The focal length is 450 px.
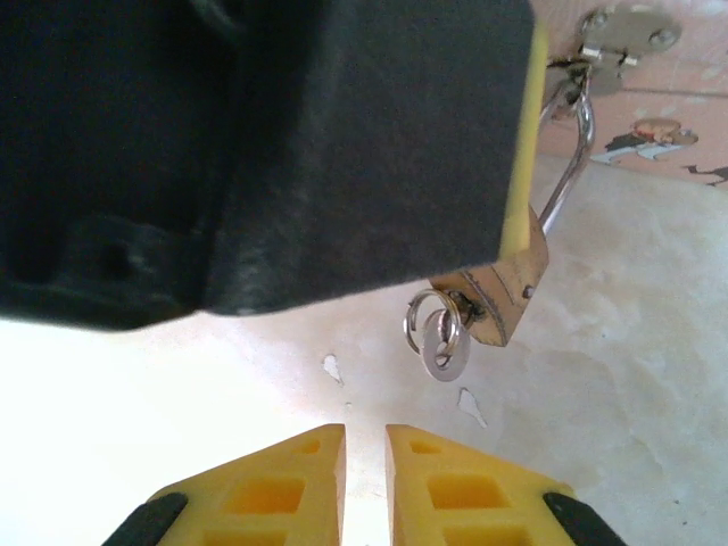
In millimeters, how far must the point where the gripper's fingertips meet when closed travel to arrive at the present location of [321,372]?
68

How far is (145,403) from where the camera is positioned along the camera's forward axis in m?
0.153

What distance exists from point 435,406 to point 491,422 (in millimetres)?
22

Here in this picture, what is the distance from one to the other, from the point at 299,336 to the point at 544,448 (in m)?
0.099

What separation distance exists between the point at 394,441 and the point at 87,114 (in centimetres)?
6.8

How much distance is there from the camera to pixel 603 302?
17.2 cm

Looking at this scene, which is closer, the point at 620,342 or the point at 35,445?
the point at 35,445

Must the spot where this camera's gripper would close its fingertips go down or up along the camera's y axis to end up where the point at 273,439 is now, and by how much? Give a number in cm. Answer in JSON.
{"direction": "down", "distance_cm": 2.1}

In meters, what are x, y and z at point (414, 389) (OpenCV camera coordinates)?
(0.018, 0.040, 0.162)

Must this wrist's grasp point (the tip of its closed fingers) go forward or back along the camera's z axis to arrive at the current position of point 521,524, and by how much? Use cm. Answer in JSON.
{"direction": "back", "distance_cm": 3.5}

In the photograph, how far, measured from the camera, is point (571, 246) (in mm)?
173

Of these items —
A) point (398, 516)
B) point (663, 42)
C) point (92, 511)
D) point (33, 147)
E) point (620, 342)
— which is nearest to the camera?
point (33, 147)

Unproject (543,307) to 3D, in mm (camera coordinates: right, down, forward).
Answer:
(68, 11, 170)

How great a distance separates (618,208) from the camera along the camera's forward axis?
0.579 feet

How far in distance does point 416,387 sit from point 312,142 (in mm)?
136

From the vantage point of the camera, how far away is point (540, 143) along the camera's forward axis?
17.2cm

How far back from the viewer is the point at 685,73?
0.413 ft

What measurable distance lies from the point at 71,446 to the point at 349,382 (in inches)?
3.78

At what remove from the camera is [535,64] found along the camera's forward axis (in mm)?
62

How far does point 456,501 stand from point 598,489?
12.4 cm

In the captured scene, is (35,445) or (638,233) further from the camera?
(638,233)

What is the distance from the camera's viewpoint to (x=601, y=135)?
6.53 inches

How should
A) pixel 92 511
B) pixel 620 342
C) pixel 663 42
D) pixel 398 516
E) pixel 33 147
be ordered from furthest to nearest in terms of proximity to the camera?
pixel 620 342, pixel 92 511, pixel 663 42, pixel 398 516, pixel 33 147

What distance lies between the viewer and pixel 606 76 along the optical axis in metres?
0.129

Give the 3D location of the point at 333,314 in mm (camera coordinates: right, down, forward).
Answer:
(-11, 13, 162)

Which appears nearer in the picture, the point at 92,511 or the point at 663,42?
the point at 663,42

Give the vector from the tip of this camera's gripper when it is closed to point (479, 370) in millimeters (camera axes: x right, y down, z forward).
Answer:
(42, -1, 72)
